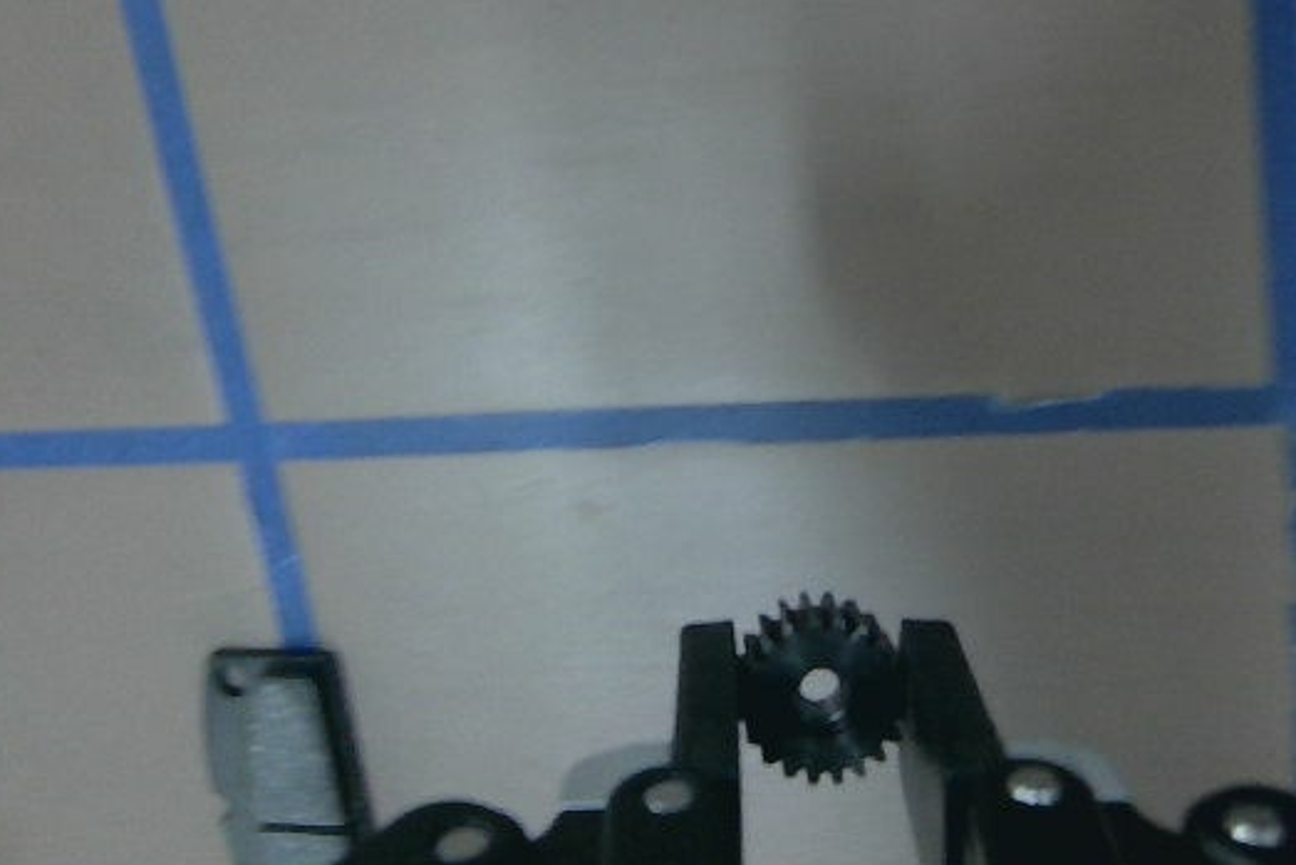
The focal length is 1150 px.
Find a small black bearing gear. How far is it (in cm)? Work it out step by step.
Location: (816, 672)
Opposite edges: (821, 598), (821, 774)
Span in the image = 774 − 598 = 176 px
True span ≈ 2.2 cm
Depth = focal length × true span ÷ span in the image = 1150 × 2.2 ÷ 176 = 14.4 cm
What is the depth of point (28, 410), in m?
0.284
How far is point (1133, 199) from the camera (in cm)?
23.8
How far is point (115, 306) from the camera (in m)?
0.274
